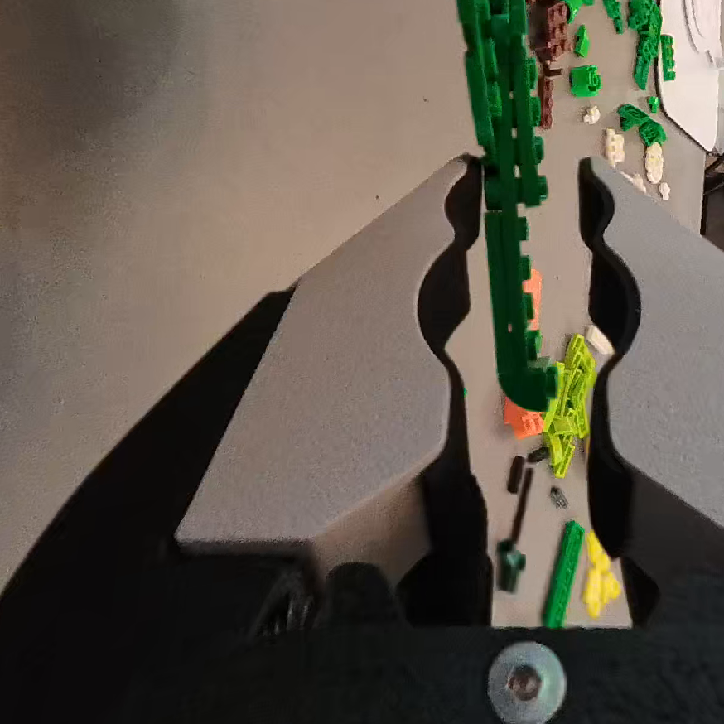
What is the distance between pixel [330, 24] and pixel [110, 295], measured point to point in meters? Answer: 0.098 m
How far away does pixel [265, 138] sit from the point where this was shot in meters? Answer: 0.182 m
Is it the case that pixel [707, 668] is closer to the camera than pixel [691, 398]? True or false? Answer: true
